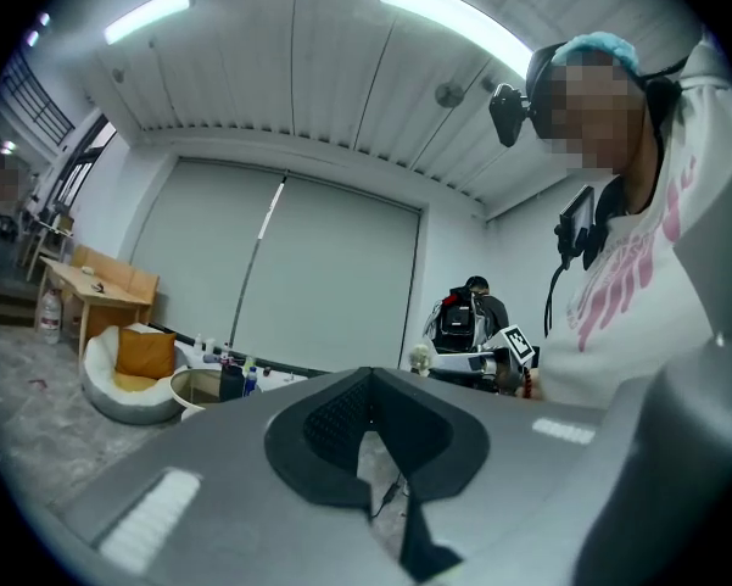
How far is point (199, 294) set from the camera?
154.2cm

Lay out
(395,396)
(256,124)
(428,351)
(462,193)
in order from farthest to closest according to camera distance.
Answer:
(462,193) > (256,124) > (428,351) > (395,396)

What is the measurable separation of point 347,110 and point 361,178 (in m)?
0.765

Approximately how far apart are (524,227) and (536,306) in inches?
40.26

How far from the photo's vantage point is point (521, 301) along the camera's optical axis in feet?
5.814

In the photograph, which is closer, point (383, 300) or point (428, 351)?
point (428, 351)

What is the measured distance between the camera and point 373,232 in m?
2.065

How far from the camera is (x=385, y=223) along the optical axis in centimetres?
212.1

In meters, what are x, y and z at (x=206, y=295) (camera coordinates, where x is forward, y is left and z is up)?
(1.562, 1.644, -0.048)

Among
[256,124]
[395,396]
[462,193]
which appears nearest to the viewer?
[395,396]

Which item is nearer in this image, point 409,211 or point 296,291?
point 296,291

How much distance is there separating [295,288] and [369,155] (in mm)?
1771

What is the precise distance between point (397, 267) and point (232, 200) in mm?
2110

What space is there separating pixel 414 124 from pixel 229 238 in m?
2.254

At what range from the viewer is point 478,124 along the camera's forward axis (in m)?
1.179

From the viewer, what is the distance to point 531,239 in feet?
5.633

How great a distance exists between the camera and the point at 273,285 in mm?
1740

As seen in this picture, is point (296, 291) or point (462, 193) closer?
point (296, 291)

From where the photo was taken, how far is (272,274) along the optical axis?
174.8cm

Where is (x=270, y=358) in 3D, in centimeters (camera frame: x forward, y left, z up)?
(165.6, 92.9, -65.4)

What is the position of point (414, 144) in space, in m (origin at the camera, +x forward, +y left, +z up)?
(1.604, -0.527, 1.605)

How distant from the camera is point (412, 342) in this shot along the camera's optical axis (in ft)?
6.195

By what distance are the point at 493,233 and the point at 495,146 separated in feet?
4.004
